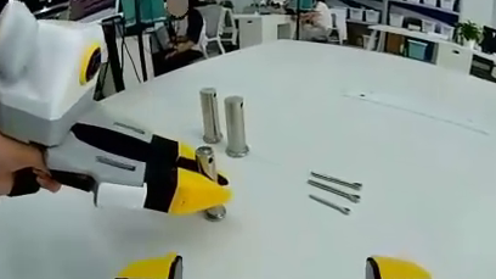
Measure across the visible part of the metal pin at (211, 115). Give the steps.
Actual size ≈ 6.7 cm
Endpoints: (209, 87), (213, 142)
Size in pixels = √((213 - 209)² + (142 - 87)²) = 55 px
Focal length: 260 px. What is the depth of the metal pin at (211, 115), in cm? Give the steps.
Depth = focal length · actual size / size in pixels = 260 · 6.7 / 55 = 31.7 cm
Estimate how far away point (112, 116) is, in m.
0.177
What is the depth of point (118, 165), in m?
0.140
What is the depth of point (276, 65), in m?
0.660
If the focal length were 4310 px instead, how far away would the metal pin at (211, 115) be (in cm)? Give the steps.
Depth = focal length · actual size / size in pixels = 4310 · 6.7 / 55 = 525.0 cm
